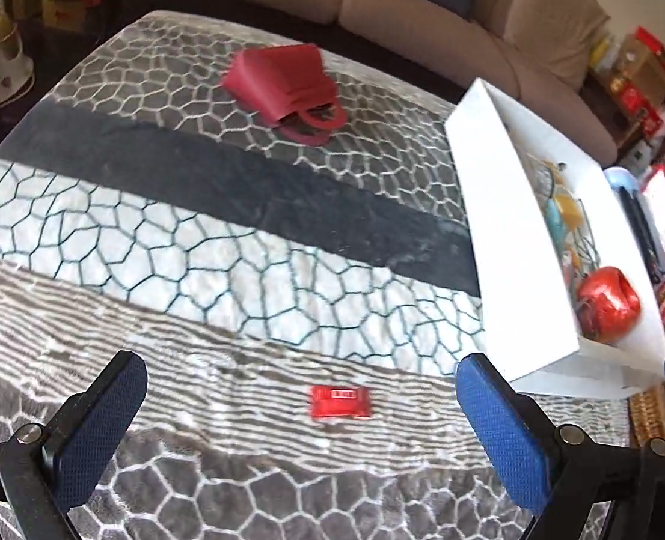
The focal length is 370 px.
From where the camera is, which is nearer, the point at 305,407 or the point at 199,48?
the point at 305,407

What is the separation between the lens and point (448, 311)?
13.54 inches

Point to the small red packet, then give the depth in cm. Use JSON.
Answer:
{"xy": [341, 402], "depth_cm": 25.9}

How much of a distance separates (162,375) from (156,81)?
0.323 m

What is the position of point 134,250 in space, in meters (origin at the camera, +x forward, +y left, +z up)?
(0.252, 0.149, 0.013)

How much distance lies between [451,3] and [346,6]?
19.37 inches

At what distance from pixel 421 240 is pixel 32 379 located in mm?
364

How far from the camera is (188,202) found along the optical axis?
29.1 cm

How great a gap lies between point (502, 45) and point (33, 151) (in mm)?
1506

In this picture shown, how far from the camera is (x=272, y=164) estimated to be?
0.349 meters

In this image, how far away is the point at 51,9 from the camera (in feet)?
2.470

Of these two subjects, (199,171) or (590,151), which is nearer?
(199,171)

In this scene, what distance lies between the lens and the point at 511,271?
1.056 ft

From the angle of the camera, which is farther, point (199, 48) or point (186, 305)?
point (199, 48)

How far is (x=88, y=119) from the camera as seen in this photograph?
28.8 cm

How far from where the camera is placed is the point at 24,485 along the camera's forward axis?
4.4 cm

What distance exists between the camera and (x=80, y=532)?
0.473ft

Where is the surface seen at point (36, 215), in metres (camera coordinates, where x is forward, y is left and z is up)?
(0.226, 0.236, 0.040)
